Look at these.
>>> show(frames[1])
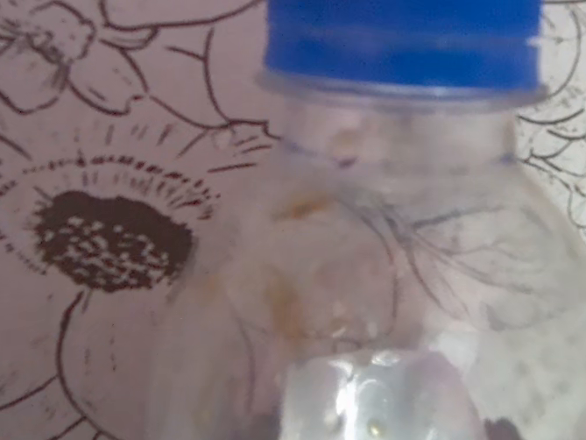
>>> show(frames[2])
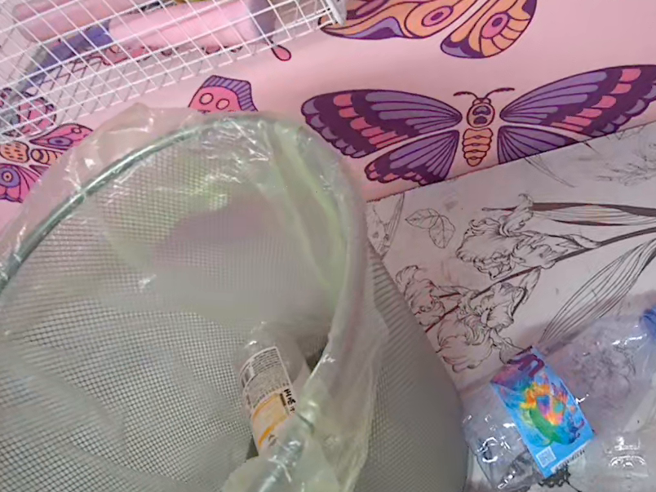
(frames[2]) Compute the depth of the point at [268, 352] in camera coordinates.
about 19.2 inches
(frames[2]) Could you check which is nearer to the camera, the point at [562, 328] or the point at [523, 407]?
the point at [523, 407]
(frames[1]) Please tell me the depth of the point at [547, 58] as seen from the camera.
about 4.0 inches
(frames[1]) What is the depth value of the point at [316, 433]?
about 3.4 inches
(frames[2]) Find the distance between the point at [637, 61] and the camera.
about 19.4 inches
